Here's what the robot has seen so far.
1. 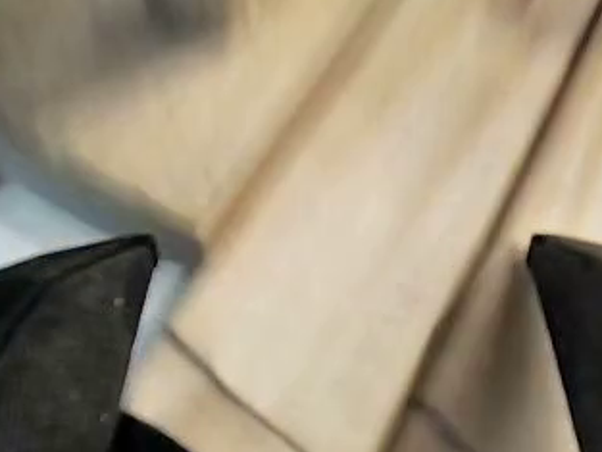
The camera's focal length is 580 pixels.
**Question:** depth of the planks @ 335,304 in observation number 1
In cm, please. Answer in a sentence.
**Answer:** It's 9.4 centimetres away.

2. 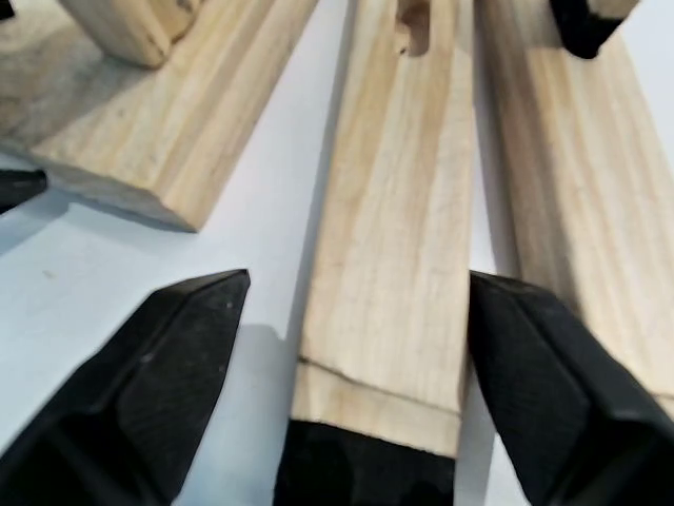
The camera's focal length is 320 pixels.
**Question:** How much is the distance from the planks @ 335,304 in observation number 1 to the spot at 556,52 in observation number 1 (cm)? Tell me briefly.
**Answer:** 7.1 centimetres

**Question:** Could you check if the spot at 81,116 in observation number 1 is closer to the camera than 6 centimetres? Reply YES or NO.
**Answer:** NO

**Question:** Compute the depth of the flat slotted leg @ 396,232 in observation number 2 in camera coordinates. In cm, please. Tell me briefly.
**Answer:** Roughly 8.9 centimetres from the viewpoint.

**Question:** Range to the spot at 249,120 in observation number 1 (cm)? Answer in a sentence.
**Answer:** Its depth is about 10.3 centimetres.

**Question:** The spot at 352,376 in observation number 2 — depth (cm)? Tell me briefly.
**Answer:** About 7.5 centimetres from the camera.

